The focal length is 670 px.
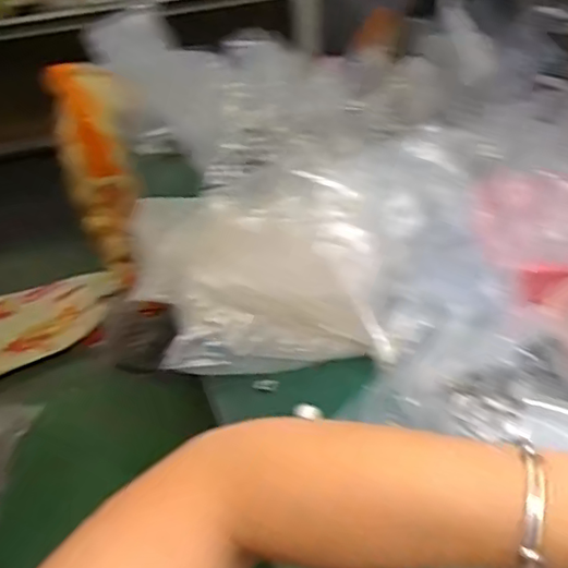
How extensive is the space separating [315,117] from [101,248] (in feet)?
3.133

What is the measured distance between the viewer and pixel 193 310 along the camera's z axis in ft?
2.646

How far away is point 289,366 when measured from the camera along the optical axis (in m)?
0.769

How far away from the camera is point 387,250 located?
2.594 feet

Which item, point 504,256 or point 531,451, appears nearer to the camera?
point 531,451

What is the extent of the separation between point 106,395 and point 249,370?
4.002ft

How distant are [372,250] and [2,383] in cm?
141.9

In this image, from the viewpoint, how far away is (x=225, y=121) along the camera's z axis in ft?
4.256

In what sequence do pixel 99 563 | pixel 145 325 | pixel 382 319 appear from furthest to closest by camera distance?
1. pixel 145 325
2. pixel 382 319
3. pixel 99 563

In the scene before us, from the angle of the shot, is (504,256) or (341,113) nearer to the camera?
(504,256)

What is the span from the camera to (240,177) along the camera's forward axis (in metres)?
1.137

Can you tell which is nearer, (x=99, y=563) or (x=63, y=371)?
(x=99, y=563)

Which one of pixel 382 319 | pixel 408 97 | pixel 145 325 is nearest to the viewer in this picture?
pixel 382 319

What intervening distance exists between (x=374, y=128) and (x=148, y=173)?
1.362ft

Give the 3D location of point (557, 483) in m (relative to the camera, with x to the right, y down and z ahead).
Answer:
(0.110, 0.080, 0.273)

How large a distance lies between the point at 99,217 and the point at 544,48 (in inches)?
46.78

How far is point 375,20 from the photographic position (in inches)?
66.00

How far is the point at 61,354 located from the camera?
6.485ft

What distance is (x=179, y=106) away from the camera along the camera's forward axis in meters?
1.205

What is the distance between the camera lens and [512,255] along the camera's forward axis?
2.636 ft

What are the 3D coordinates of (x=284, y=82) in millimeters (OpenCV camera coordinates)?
(0, -344, 1127)

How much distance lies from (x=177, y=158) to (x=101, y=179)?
56.0cm

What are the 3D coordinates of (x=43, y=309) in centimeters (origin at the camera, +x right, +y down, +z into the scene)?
(-73.5, 7.6, 202.1)
